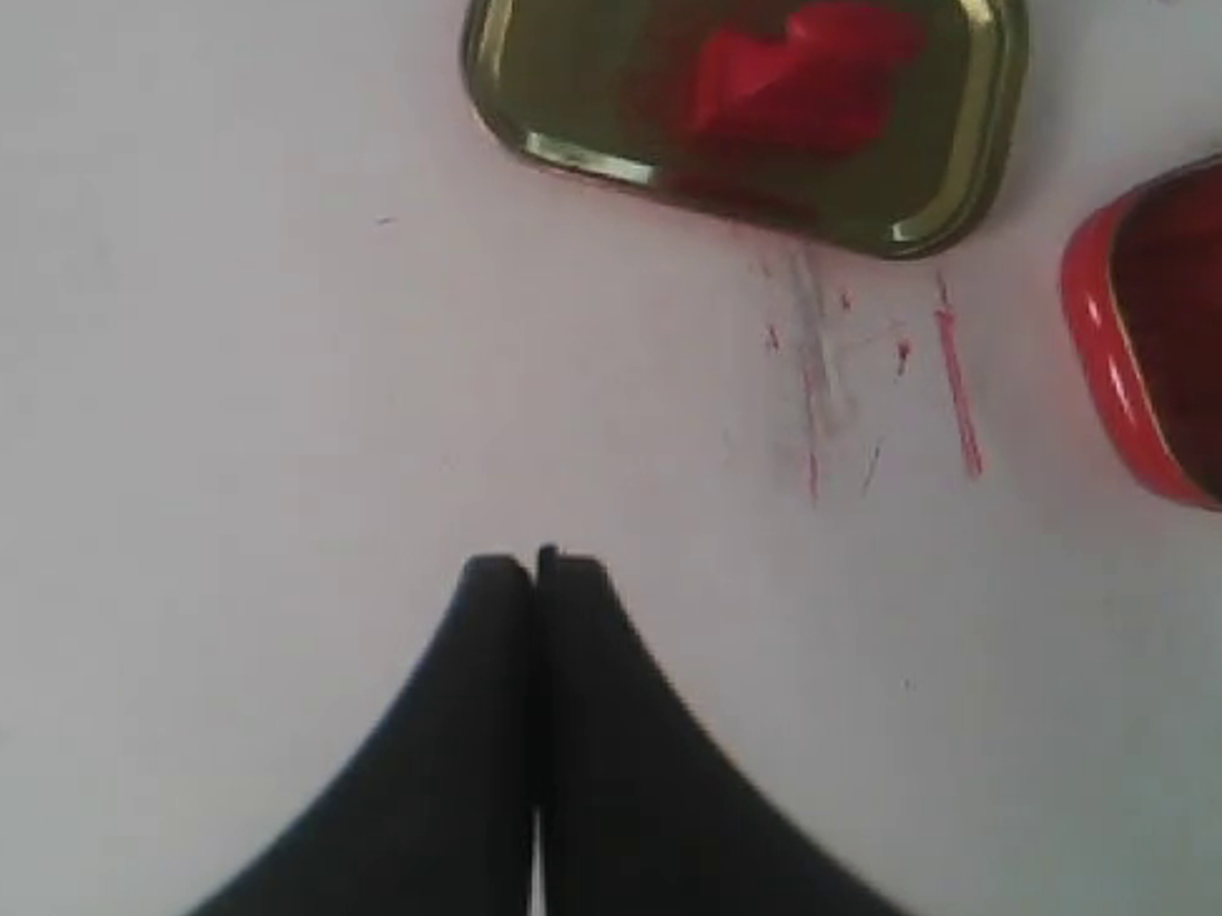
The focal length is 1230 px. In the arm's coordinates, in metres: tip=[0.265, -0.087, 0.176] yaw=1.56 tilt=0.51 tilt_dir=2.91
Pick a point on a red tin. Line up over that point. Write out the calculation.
Red tin: at (1190, 279)
Going straight down, the gripper lands at: (434, 559)
Offset right in the picture ≈ 0.182 m
Offset up in the picture ≈ 0.067 m
Picture right, in the arm's axes = (cos(yaw), sin(yaw)) = (cos(1.56), sin(1.56)) = (0.011, 1.000)
Picture up, in the arm's axes = (-sin(yaw), cos(yaw)) = (-1.000, 0.011)
Move = offset right × picture right + offset up × picture up = 0.182 × (0.011, 1.000) + 0.067 × (-1.000, 0.011) = (-0.065, 0.183) m
New position = tip + move = (0.265, -0.087) + (-0.065, 0.183) = (0.200, 0.096) m
Distance to move = √((-0.065)² + 0.183²) = 0.194 m
Lined up before moving (within 0.02 m)? 0.194 ≥ 0.02, so no
